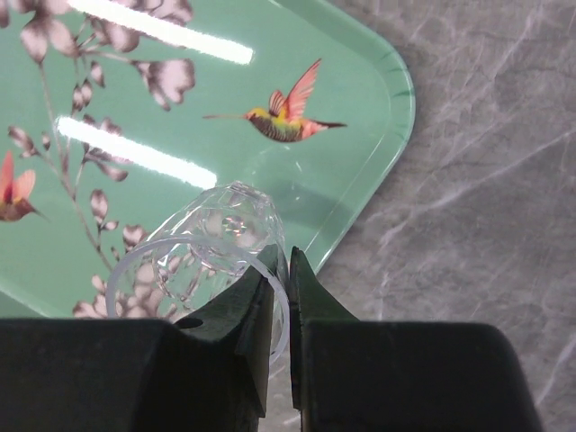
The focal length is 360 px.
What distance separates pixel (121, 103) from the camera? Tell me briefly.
217 mm.
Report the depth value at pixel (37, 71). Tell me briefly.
About 218 mm.
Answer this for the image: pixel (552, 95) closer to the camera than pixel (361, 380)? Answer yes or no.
No.
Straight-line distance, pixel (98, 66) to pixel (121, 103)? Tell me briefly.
24 mm or so.
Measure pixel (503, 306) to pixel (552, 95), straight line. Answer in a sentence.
They're about 132 mm apart.
